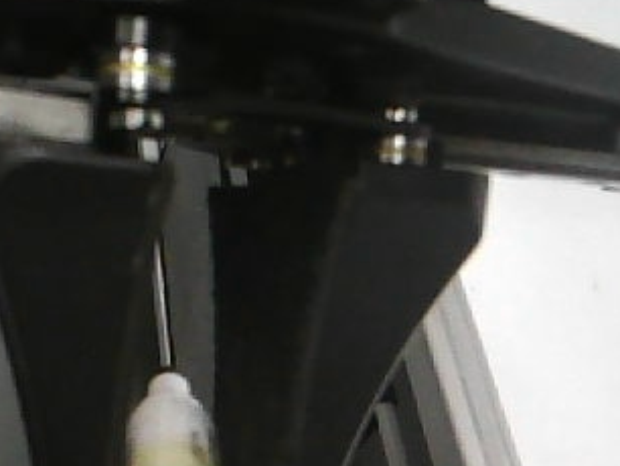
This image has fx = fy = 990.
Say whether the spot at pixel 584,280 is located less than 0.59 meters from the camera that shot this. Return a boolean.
true
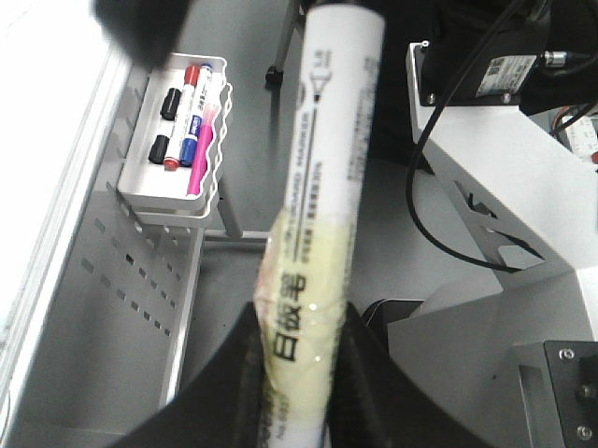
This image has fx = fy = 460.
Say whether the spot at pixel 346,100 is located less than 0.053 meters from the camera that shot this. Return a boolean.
false
